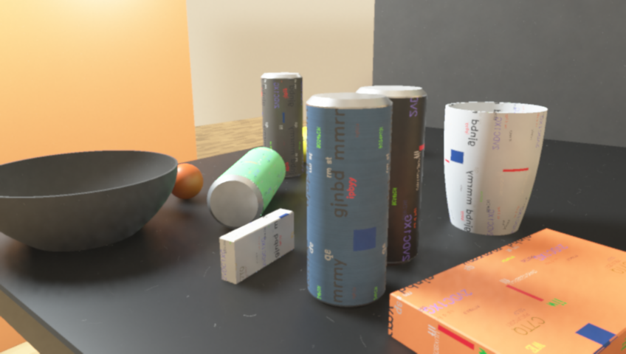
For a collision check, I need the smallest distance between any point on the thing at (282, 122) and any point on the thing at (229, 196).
approximately 5cm
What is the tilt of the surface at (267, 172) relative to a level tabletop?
approximately 53°
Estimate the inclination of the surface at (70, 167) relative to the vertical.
approximately 17°
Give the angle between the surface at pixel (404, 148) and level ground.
approximately 90°
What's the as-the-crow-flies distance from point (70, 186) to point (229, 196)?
approximately 19cm
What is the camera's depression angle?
approximately 15°
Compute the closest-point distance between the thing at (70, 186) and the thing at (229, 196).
approximately 3cm
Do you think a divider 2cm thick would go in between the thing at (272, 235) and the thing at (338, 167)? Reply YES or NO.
YES
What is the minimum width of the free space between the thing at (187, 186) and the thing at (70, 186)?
approximately 2cm
